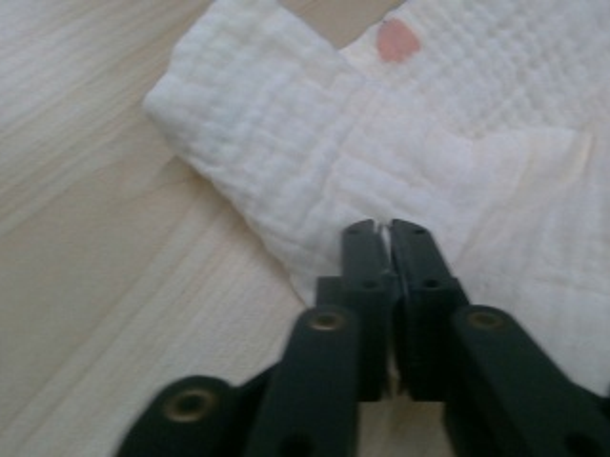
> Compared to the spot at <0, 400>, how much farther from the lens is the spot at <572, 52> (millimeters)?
around 37 mm
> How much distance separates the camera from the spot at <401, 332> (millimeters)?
around 78 mm
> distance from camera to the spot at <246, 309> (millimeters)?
around 111 mm
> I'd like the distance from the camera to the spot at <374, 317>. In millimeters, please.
around 73 mm
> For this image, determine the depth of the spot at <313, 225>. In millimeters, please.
around 97 mm
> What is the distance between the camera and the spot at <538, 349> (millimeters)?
around 60 mm
